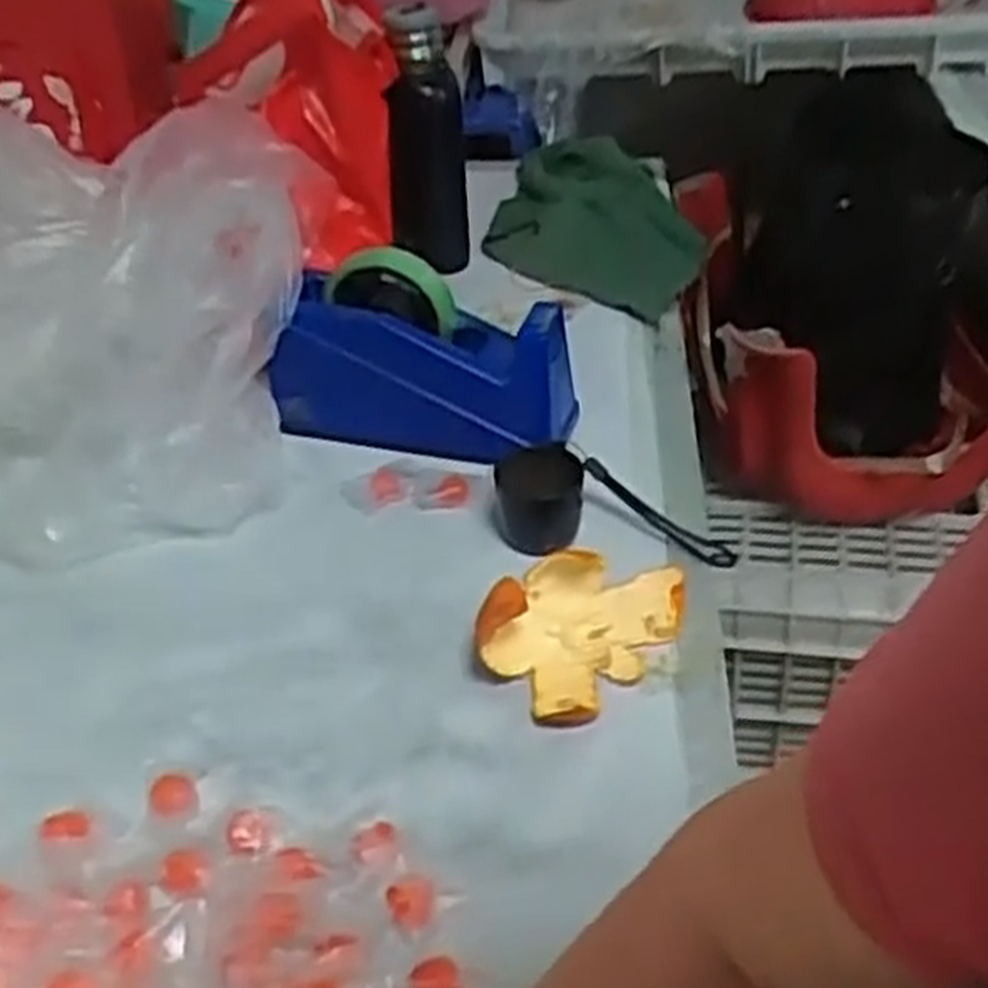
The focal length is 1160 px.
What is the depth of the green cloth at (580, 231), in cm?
101.3
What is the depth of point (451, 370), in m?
0.738
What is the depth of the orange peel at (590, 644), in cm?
62.7
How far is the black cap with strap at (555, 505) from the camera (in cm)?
71.8
